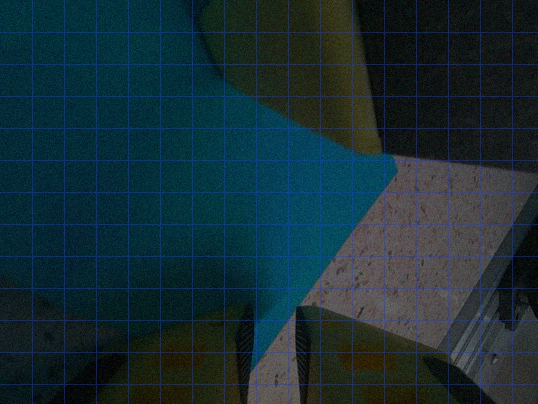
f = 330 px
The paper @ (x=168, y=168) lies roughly 5.2cm from the fingertips.
